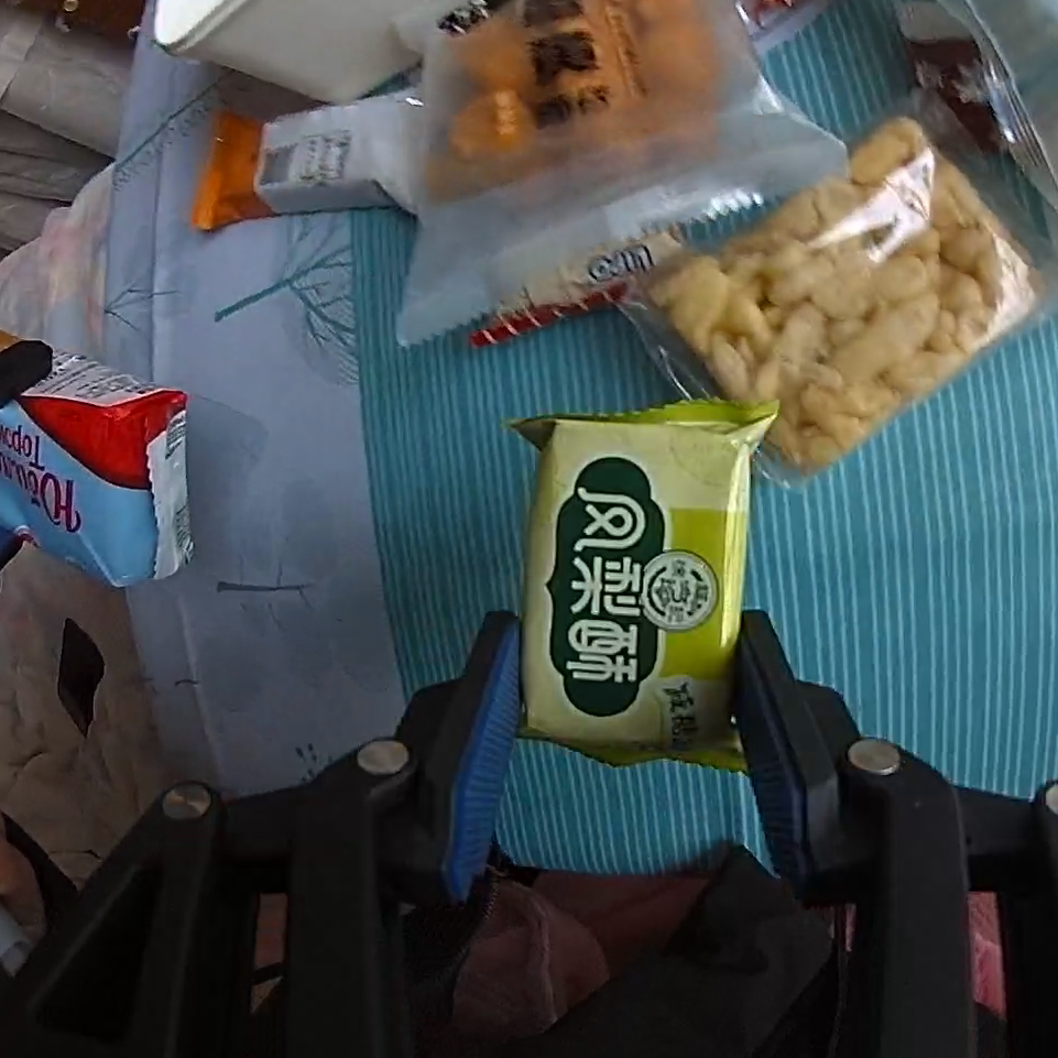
Suppose a person claims the small green pastry packet located at (641, 577) is closer to the lens than the orange-ended bar. Is that person wrong or right?
right

After a quarter turn clockwise of the image, which of the orange-ended bar or the small green pastry packet located at (641, 577) lies closer to the right edge?
the orange-ended bar

If this photo were flipped top to bottom, which half would the part of the striped cloth located at (900, 555) appear in, right or left?
right

Which side of the small green pastry packet located at (641, 577) needs a block so the orange-ended bar can't slide sideways into it, right or left, from the camera's view?
left

With one ping from a sonar on the camera, would it pick up the echo off the small green pastry packet located at (641, 577) before the one off the orange-ended bar?
yes

Someone sees this photo reflected in a mirror. Which half, right or left, should they look at to find the part of the striped cloth located at (900, 555)?
left

